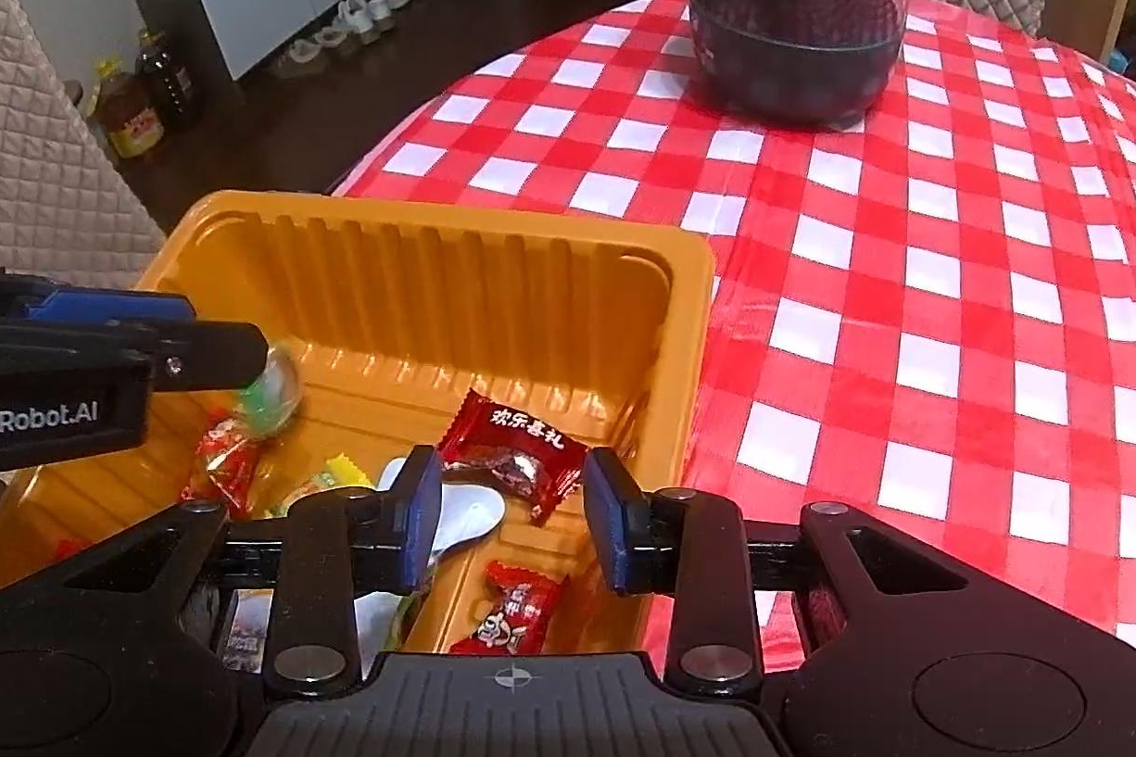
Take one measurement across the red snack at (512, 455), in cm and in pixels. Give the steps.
Real span ≈ 2.8 cm
Opposite edges: (497, 485), (533, 417)
Span in pixels = √((533 − 497)² + (485 − 417)²) = 77 px
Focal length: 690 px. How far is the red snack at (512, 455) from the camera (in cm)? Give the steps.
Distance from the camera = focal length × real span / span in pixels = 690 × 2.8 / 77 = 25.1 cm
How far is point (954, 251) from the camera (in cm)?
28.9
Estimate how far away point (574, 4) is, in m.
2.128
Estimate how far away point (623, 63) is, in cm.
43.3
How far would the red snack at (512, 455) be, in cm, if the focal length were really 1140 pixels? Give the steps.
Distance from the camera = focal length × real span / span in pixels = 1140 × 2.8 / 77 = 41.5 cm
